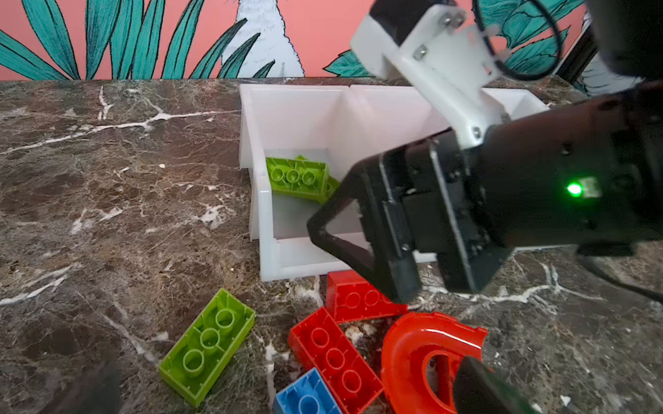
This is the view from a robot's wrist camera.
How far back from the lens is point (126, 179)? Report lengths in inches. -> 12.5 in
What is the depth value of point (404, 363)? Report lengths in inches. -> 10.5 in
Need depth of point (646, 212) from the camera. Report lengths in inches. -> 5.4 in
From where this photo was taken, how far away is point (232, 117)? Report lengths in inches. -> 16.6 in
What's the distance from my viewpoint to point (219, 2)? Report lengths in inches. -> 17.3 in
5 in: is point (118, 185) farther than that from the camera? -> yes
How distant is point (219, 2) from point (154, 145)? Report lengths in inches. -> 8.7 in
